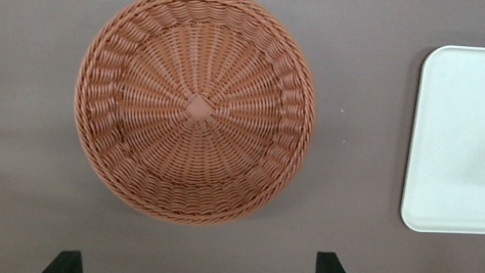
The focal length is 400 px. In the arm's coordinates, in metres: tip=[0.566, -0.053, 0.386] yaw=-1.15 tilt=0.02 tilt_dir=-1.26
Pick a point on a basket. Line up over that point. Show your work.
Basket: pixel (195, 97)
Going straight down, the gripper lands at: (216, 123)
Gap right in the image ≈ -0.026 m
Gap up in the image ≈ 0.035 m
Image right, in the arm's axes = (cos(yaw), sin(yaw)) = (cos(-1.15), sin(-1.15)) = (0.408, -0.913)
Image up, in the arm's axes = (-sin(yaw), cos(yaw)) = (0.913, 0.408)
Move = gap right × image right + gap up × image up = -0.026 × (0.408, -0.913) + 0.035 × (0.913, 0.408) = (0.021, 0.038) m
Target = tip + move = (0.566, -0.053) + (0.021, 0.038) = (0.587, -0.015) m
Length of the move = √(0.021² + 0.038²) = 0.043 m
Lined up already (within 0.02 m)? 0.043 ≥ 0.02, so no
